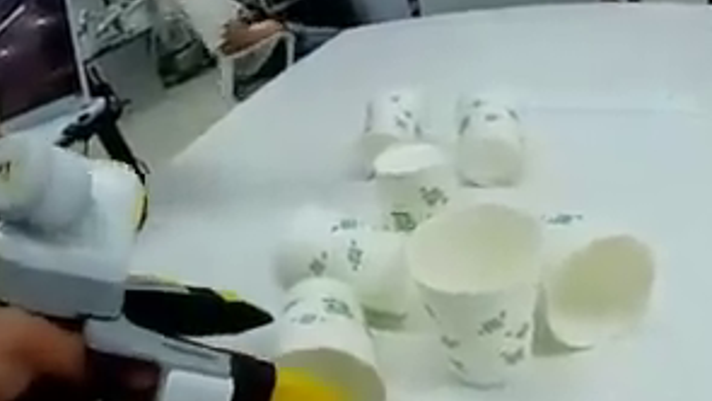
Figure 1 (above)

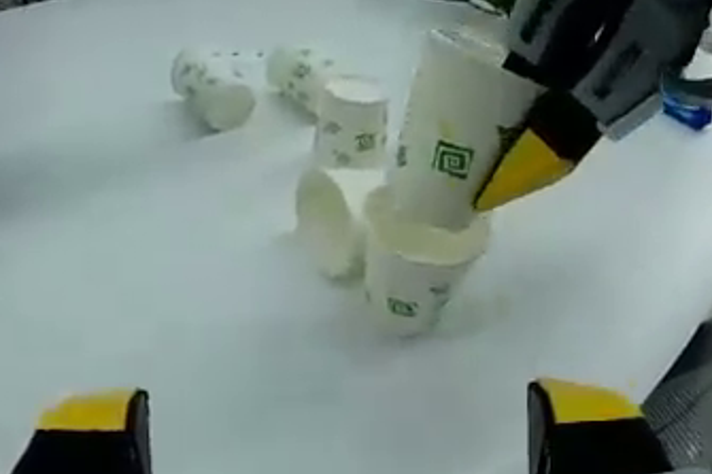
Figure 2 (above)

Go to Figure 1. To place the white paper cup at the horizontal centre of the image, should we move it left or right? Left
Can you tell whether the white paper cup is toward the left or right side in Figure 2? Right
